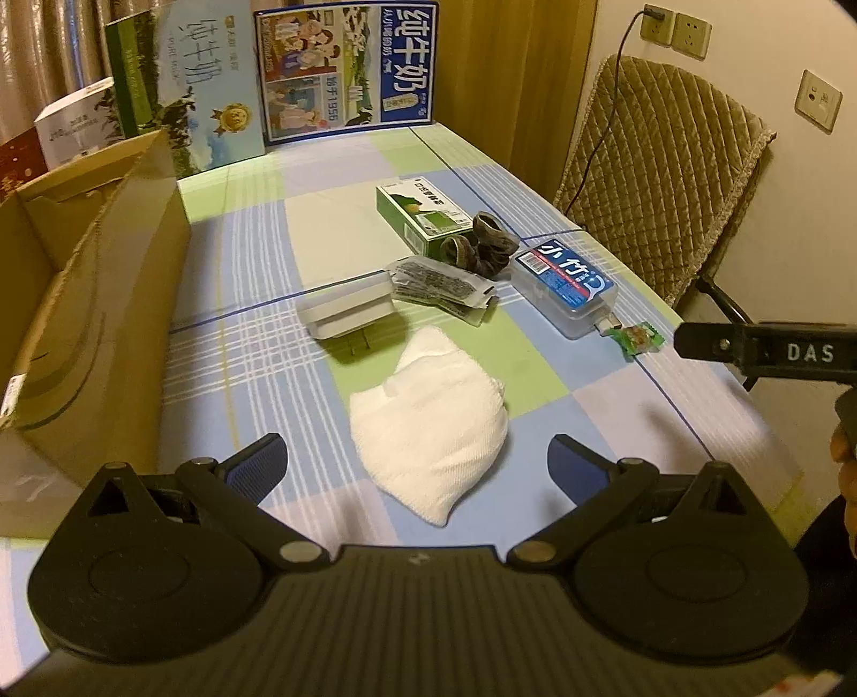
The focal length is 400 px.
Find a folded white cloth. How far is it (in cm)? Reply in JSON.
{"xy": [425, 435], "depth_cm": 21.1}
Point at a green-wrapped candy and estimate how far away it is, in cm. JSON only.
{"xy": [637, 337], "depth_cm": 29.3}
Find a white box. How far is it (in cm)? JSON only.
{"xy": [348, 311], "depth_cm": 25.6}
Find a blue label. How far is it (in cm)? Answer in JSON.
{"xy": [564, 286], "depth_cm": 29.7}
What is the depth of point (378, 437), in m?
0.215
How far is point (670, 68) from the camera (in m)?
0.536
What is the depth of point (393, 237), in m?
0.389
